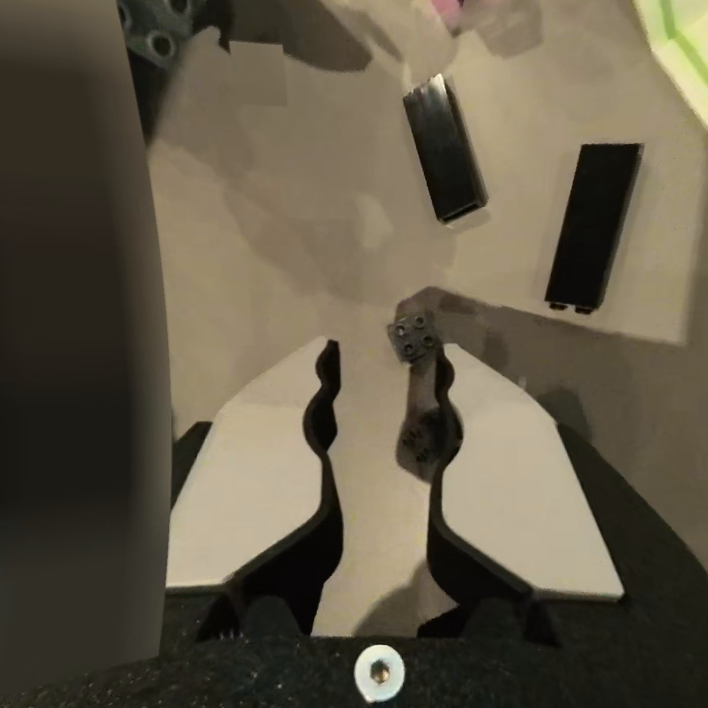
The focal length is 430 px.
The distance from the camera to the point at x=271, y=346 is 21.2 cm.
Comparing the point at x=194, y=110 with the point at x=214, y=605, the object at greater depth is the point at x=194, y=110.
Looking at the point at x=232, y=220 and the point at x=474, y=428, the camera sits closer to the point at x=474, y=428.
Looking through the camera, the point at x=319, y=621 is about 19.8 cm away.
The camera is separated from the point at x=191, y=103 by 23.8 cm.
